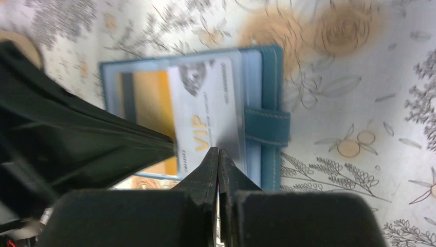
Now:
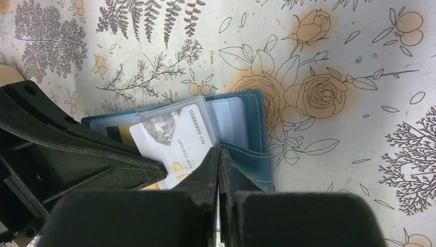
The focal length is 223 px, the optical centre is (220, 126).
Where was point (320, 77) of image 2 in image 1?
[341, 9]
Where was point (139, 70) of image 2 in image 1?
[147, 24]
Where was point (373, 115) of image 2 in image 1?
[400, 44]
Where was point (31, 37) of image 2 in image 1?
[39, 2]
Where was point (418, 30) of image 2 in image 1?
out of view
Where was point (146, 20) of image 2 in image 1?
out of view
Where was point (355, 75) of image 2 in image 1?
[380, 1]
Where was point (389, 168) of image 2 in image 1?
[417, 102]
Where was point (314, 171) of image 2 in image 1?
[333, 113]
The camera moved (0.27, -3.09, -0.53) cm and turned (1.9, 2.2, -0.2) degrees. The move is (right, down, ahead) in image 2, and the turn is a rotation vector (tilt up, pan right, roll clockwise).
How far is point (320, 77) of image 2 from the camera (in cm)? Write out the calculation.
Same point in image 1: (341, 9)
Lens distortion: small
Without the rotation = (341, 9) rotated by (-1.9, -2.2, 0.2) degrees = (329, 21)
Parallax in y = 21 - 77 = -56 px
Pixels from centre = 21 - 126 = -105 px
Depth = (focal length · move down - pixels from centre · move ahead) / parallax = (223 · (-3.09) - (-105) · (-0.53)) / (-56) = (-689.07 - 55.65) / (-56) = -744.72 / (-56) = 13.3 cm
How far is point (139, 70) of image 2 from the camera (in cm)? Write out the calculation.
Same point in image 1: (147, 24)
Lens distortion: small
Without the rotation = (147, 24) rotated by (-1.9, -2.2, 0.2) degrees = (139, 31)
Parallax in y = 31 - 70 = -39 px
Pixels from centre = 31 - 126 = -95 px
Depth = (focal length · move down - pixels from centre · move ahead) / parallax = (223 · (-3.09) - (-95) · (-0.53)) / (-39) = (-689.07 - 50.35) / (-39) = -739.42 / (-39) = 19.0 cm
